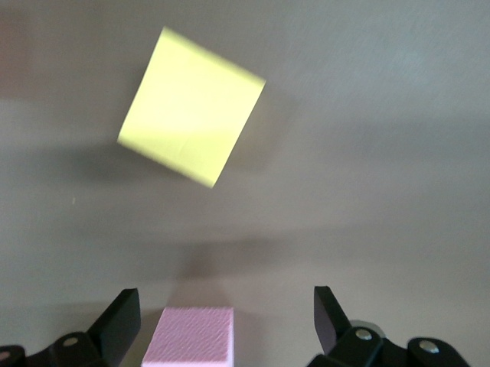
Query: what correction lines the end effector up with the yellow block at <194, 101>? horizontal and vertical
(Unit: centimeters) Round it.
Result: left by 2 cm / up by 10 cm
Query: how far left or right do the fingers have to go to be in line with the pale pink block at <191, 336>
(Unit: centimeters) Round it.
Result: left by 3 cm
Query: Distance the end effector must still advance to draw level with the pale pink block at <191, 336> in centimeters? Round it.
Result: 4 cm
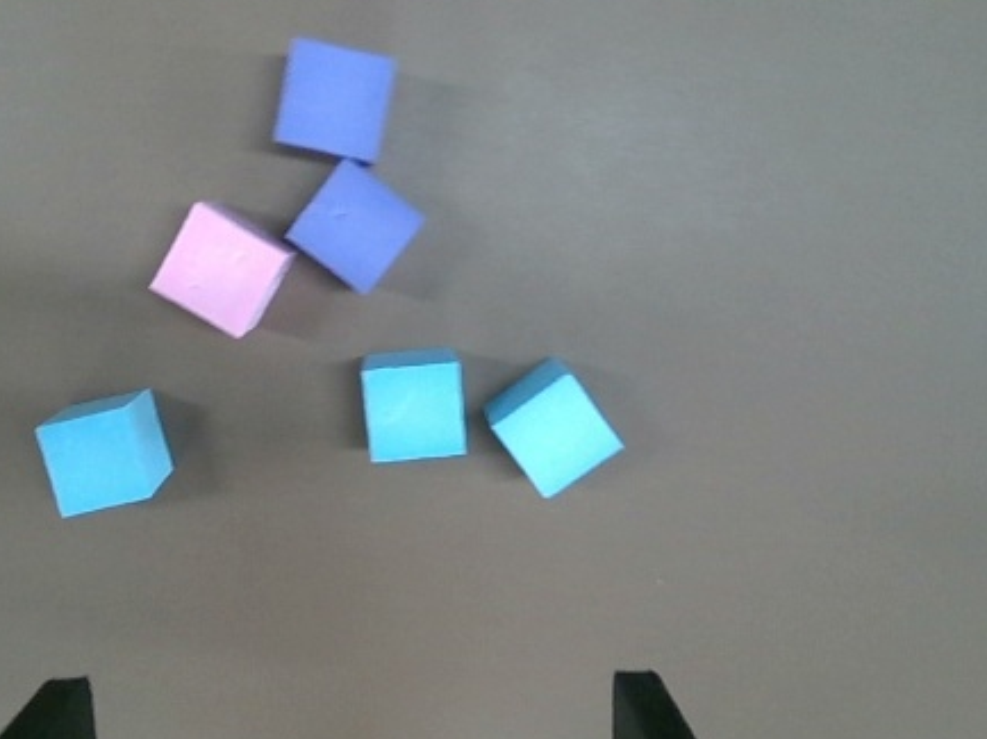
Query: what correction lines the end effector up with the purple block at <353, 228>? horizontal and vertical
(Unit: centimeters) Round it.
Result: left by 2 cm / up by 10 cm
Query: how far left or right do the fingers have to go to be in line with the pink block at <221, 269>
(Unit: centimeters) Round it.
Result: left by 10 cm
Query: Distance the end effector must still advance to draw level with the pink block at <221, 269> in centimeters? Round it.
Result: 38 cm
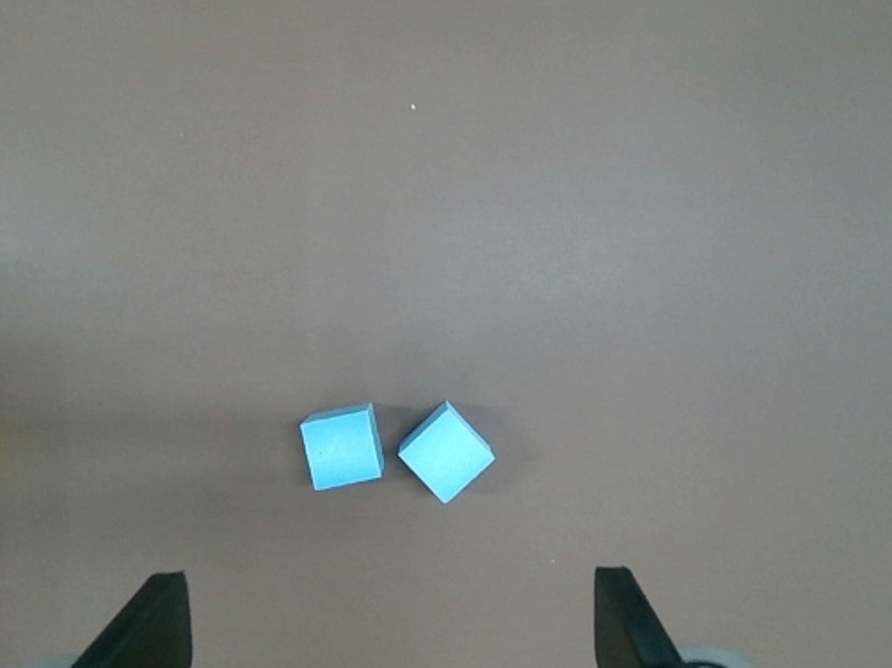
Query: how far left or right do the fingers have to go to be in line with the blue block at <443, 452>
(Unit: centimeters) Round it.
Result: right by 2 cm
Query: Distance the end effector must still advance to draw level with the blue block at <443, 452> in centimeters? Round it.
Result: 43 cm
